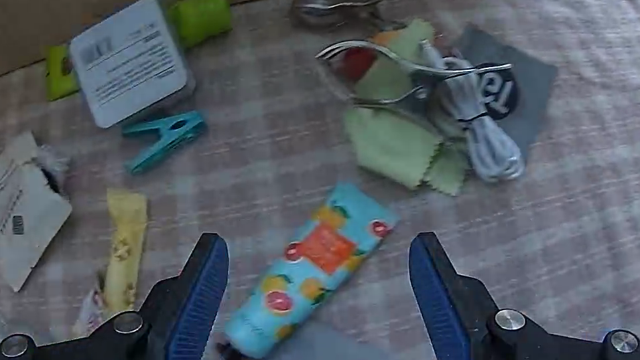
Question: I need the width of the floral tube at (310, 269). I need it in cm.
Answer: 3.0cm.

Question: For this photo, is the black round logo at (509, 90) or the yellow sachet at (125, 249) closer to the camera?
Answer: The yellow sachet.

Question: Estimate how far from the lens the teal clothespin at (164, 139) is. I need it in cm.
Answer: 22.3cm.

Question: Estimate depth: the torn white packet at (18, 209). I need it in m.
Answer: 0.198m.

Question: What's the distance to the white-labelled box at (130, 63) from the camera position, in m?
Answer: 0.220m.

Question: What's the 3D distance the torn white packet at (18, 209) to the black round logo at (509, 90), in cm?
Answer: 31.4cm.

